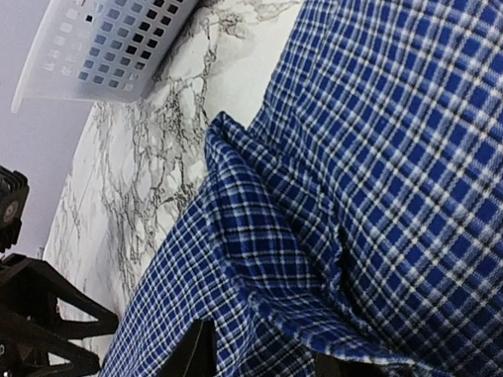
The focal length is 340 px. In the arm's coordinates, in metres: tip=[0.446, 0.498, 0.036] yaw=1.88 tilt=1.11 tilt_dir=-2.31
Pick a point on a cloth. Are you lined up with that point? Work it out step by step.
Cloth: at (388, 223)
Going straight down, the gripper lands at: (271, 332)
Offset right in the image ≈ 0.041 m
Offset up in the image ≈ 0.027 m
Image right, in the arm's axes = (cos(yaw), sin(yaw)) = (cos(1.88), sin(1.88)) = (-0.304, 0.953)
Image up, in the arm's axes = (-sin(yaw), cos(yaw)) = (-0.953, -0.304)
Move = offset right · image right + offset up · image up = 0.041 · (-0.304, 0.953) + 0.027 · (-0.953, -0.304) = (-0.038, 0.031) m
Goal = tip + move = (0.446, 0.498) + (-0.038, 0.031) = (0.408, 0.529) m
Length of the move = √((-0.038)² + 0.031²) = 0.049 m
Lined up (within 0.02 m)? 0.049 ≥ 0.02, so no
